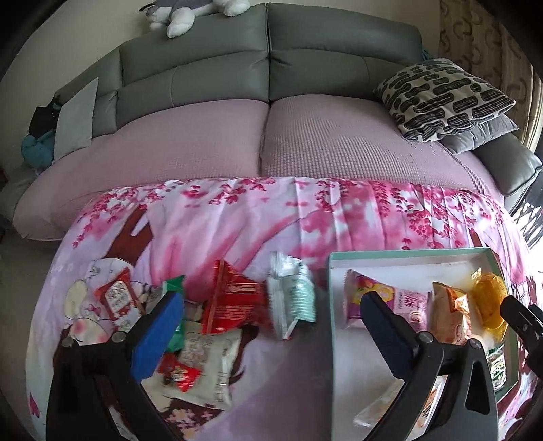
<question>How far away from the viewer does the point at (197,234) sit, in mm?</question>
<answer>approx. 263mm</answer>
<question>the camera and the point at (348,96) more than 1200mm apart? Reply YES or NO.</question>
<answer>NO</answer>
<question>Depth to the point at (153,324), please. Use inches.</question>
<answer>approx. 2.9in</answer>
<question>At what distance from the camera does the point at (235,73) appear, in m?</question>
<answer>approx. 0.647m</answer>
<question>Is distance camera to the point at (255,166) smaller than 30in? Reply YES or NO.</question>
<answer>YES</answer>
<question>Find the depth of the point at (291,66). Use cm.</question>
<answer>approx. 62.5cm</answer>
